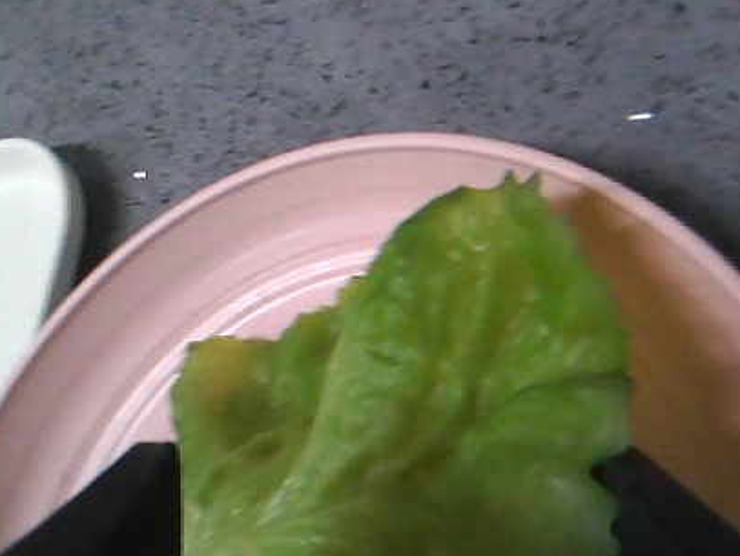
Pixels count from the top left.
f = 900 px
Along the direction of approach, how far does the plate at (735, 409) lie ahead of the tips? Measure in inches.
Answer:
Approx. 1.1 inches.
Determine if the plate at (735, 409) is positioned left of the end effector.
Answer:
No.
